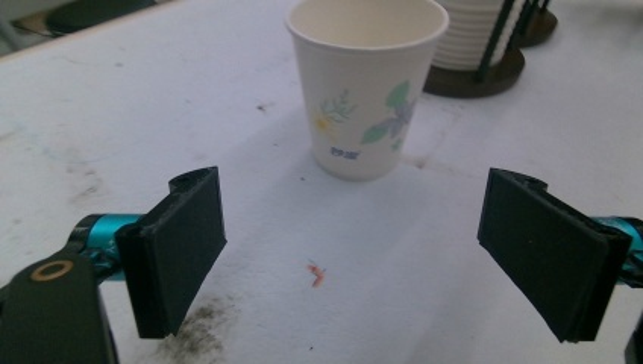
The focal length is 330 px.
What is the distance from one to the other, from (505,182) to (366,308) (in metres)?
0.075

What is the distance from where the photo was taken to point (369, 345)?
125mm

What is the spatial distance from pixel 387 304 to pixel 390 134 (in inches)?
3.13

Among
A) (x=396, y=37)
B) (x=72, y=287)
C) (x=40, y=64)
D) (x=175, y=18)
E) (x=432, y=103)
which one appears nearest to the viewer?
(x=72, y=287)

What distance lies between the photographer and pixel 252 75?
0.274 m

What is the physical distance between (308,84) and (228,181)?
74mm

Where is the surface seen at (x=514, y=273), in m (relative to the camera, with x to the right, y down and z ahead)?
(0.052, 0.025, 0.088)

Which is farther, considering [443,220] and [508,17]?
[508,17]

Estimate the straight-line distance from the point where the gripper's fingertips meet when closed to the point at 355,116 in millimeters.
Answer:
54

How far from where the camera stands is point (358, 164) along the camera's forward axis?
0.176 metres

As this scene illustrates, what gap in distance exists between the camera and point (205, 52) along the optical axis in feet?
1.003

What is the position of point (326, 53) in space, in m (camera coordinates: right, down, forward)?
(0.002, -0.051, 0.130)

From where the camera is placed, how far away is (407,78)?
138 mm

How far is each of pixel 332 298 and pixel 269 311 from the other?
27mm

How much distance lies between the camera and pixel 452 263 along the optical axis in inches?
5.88

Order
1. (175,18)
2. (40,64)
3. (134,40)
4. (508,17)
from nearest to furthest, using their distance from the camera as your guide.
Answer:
(508,17)
(40,64)
(134,40)
(175,18)

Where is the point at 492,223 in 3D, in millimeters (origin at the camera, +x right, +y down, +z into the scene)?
(51, 13, 99)

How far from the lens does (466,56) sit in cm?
23.6

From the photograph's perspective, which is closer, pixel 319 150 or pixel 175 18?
pixel 319 150

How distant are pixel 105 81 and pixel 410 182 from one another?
0.260 metres

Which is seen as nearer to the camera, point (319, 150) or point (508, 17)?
point (319, 150)

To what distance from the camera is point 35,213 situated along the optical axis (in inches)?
6.85

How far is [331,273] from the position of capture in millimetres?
147

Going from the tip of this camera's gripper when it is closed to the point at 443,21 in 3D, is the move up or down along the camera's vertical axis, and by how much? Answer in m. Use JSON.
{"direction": "up", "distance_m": 0.075}

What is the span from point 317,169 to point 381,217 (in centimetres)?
4.9

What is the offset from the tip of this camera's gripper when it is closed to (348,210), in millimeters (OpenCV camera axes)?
(4, 7, 58)

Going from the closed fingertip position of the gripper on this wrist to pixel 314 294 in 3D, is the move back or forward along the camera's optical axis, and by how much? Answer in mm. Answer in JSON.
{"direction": "forward", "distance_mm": 26}
